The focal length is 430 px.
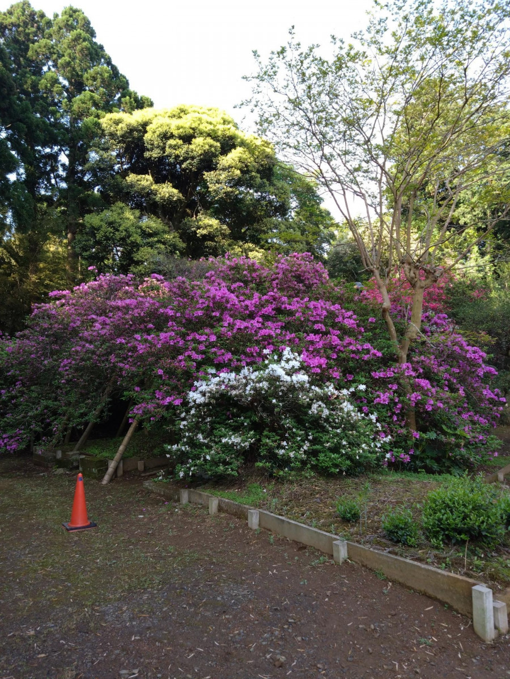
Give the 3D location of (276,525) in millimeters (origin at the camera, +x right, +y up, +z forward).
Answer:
(183, -1604, 3734)

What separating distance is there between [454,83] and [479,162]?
3.77ft

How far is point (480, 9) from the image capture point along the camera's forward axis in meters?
5.76

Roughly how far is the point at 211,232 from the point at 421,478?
1059cm

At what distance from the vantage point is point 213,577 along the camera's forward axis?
3.08 metres

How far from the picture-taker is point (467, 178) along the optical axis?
7.03 meters

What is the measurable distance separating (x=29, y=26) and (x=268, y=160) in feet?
53.9

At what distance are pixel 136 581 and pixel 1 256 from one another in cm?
1213

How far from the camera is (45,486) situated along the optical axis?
608cm

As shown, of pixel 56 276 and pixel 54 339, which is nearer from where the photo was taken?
pixel 54 339

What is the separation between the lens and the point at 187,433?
15.9 ft

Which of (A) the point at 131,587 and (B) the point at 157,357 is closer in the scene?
(A) the point at 131,587

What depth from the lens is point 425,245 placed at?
6.73 metres

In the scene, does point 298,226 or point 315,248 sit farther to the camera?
point 315,248

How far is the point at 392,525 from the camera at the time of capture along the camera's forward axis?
3.04m

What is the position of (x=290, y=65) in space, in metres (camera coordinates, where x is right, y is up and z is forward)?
(0.55, 4.27, 6.77)

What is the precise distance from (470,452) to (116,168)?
13.9 metres

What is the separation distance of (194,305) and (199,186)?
32.5 feet

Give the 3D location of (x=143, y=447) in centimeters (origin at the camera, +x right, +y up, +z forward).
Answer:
(-196, -191, 766)

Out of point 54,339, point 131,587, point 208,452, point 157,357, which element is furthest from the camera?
point 54,339

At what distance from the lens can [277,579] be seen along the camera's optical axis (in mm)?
3002

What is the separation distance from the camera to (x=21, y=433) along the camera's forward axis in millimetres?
7297

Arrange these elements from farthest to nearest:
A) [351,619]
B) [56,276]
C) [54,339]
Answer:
[56,276], [54,339], [351,619]
